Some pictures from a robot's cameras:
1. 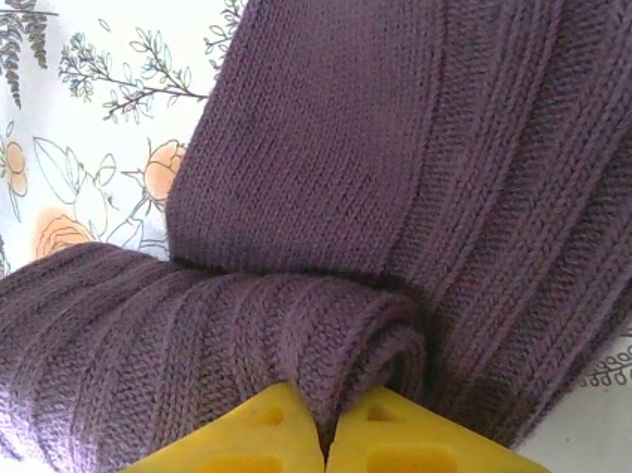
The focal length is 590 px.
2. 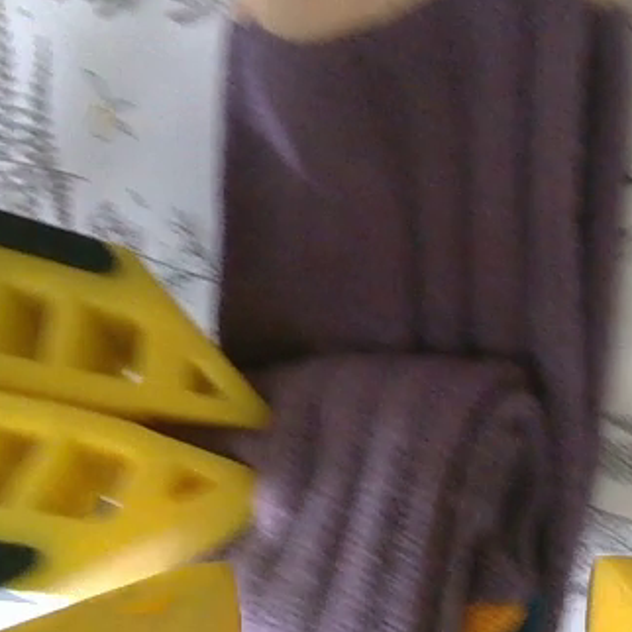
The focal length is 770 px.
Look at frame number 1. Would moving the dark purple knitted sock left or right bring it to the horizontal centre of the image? Right.
